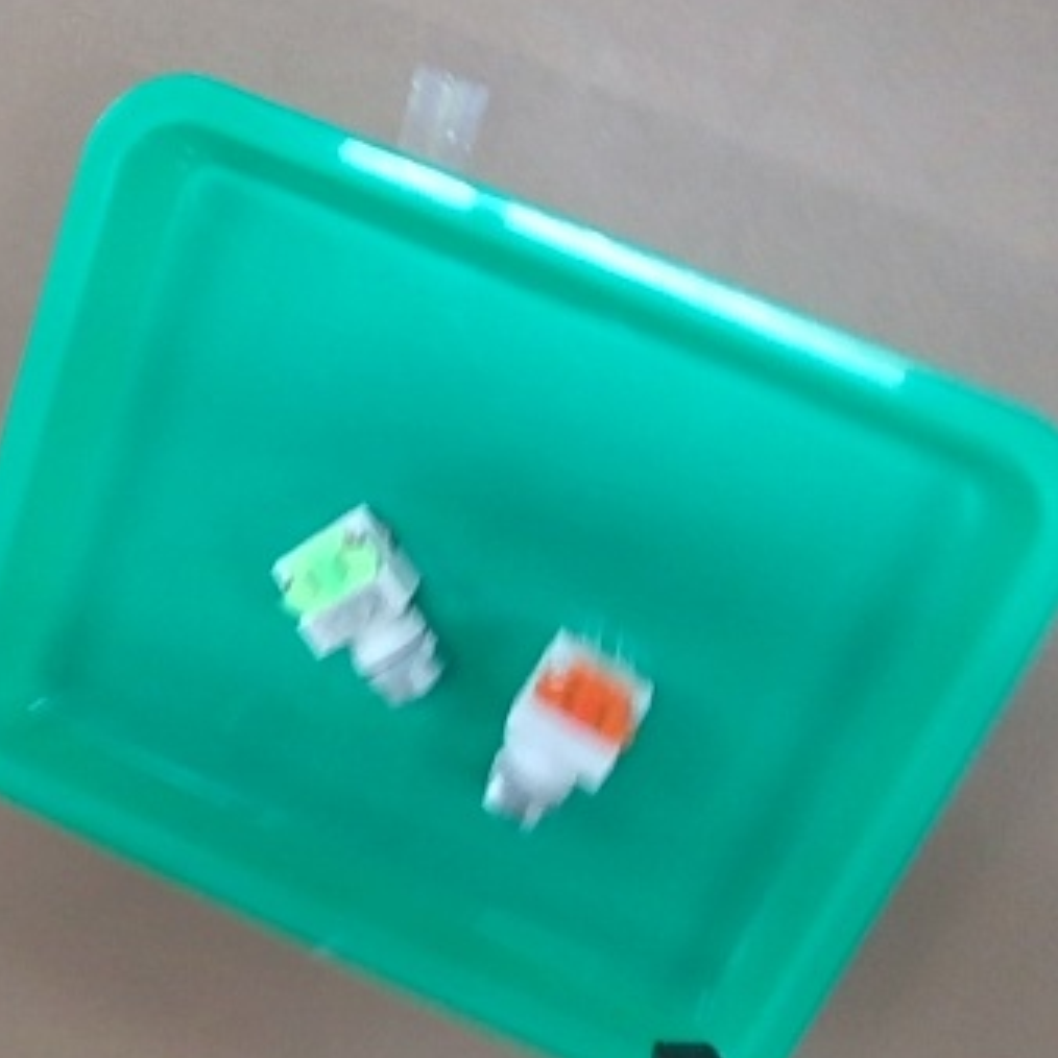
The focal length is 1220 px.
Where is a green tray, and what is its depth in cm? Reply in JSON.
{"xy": [295, 327], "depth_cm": 41.5}
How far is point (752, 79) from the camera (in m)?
0.365
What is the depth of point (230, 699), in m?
0.458
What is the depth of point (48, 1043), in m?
0.520
